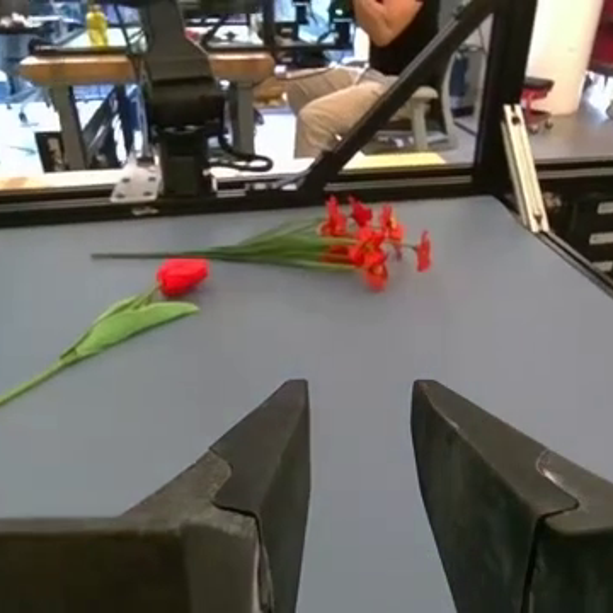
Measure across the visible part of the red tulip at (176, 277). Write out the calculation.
Physical size ≈ 4.3 cm
Opposite edges: (155, 277), (206, 277)
Size in the image = 206 - 155 = 51 px
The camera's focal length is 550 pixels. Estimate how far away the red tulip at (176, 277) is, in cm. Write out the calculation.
Distance = focal length · physical size / size in the image = 550 · 4.3 / 51 = 46.4 cm
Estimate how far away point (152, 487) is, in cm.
29.8
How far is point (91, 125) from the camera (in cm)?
189.6
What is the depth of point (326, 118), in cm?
226.5
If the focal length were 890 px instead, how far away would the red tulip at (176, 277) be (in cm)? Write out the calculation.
Distance = focal length · physical size / size in the image = 890 · 4.3 / 51 = 75.0 cm
